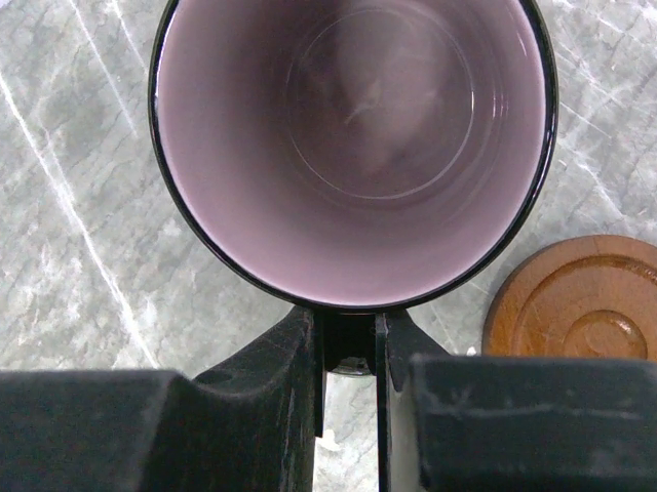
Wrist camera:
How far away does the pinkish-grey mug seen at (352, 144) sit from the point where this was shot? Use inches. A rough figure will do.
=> Estimated at 5in.
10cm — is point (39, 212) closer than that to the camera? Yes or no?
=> No.
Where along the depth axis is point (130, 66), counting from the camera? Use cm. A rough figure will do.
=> I'd say 22cm.
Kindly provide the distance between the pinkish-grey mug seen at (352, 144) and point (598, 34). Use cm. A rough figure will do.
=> I get 17cm.
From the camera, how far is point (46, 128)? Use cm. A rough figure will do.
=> 22cm, roughly.
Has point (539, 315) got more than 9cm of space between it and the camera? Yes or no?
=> Yes.
